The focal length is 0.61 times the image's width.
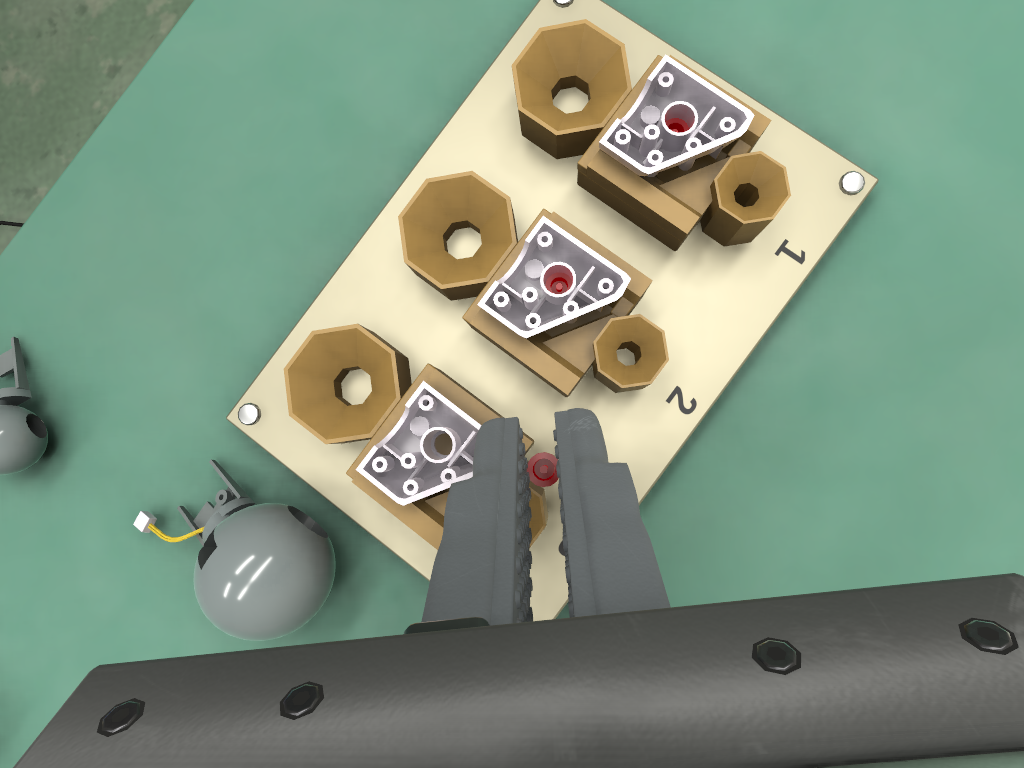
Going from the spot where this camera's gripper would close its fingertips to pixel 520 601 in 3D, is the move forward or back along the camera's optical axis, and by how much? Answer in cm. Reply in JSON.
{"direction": "back", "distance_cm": 6.2}

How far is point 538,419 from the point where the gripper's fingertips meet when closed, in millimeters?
53

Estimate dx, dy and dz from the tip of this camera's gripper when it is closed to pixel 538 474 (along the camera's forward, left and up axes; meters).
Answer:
(0.002, 0.001, -0.007)

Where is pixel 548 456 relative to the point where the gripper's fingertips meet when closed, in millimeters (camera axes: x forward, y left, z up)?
(-2, -2, -2)

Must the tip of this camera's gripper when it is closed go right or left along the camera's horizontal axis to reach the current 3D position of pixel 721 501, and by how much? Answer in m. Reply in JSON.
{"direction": "right", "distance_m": 0.064}

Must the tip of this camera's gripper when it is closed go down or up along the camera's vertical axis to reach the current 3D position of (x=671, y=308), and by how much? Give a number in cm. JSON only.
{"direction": "up", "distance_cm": 4.2}

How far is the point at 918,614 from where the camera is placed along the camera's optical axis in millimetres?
67

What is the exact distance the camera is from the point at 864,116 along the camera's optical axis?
22.4cm

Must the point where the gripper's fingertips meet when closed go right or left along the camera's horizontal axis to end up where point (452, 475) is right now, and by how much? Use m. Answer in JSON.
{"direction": "left", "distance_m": 0.025}

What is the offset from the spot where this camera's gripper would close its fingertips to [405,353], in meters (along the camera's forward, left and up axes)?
(0.059, 0.045, 0.027)

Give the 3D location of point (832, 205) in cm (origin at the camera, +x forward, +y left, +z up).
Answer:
(21.4, -10.8, 6.0)

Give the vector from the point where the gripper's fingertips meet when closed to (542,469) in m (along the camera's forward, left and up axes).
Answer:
(-0.001, 0.000, -0.005)

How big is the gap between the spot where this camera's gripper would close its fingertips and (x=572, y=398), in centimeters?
5.6

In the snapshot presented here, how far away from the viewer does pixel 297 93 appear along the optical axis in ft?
0.794

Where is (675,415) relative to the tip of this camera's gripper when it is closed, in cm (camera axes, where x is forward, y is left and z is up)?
(5.0, -4.7, 0.6)

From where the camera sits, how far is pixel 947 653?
6.2cm

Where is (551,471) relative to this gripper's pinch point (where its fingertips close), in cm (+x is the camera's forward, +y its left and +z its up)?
(0.2, -0.3, -0.6)
